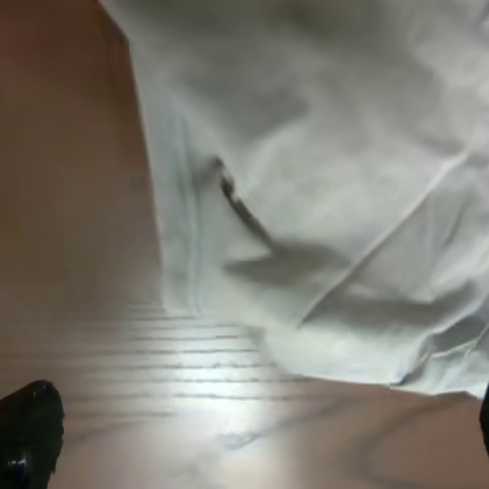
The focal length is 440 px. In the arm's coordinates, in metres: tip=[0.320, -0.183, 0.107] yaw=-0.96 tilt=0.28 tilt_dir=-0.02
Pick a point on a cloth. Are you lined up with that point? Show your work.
Cloth: pixel (420, 151)
Where the gripper would land: (220, 261)
Gap right in the image ≈ 0.094 m
Gap up in the image ≈ 0.051 m
Image right, in the arm's axes = (cos(yaw), sin(yaw)) = (cos(-0.96), sin(-0.96)) = (0.574, -0.819)
Image up, in the arm's axes = (-sin(yaw), cos(yaw)) = (0.819, 0.574)
Move = gap right × image right + gap up × image up = 0.094 × (0.574, -0.819) + 0.051 × (0.819, 0.574) = (0.096, -0.048) m
Target = tip + move = (0.320, -0.183) + (0.096, -0.048) = (0.416, -0.231) m
Distance to move = √(0.096² + (-0.048)²) = 0.107 m
Lined up (within 0.02 m)? 0.107 ≥ 0.02, so no
